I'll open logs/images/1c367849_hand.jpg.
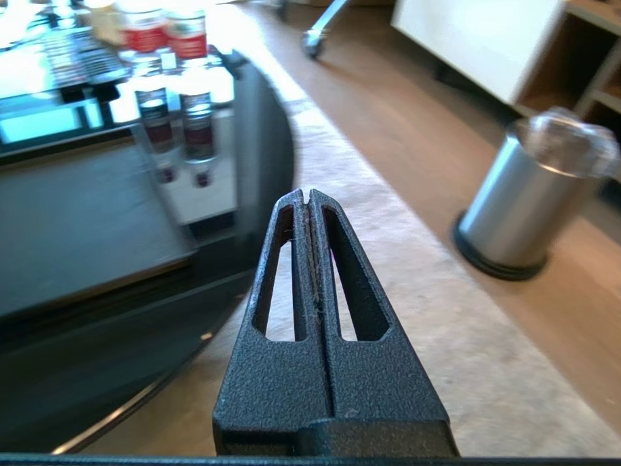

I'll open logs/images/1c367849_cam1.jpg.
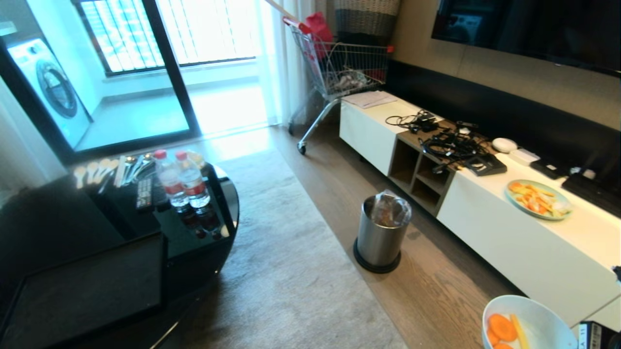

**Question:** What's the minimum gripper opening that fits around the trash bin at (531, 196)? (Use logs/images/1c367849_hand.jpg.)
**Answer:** 0.190m

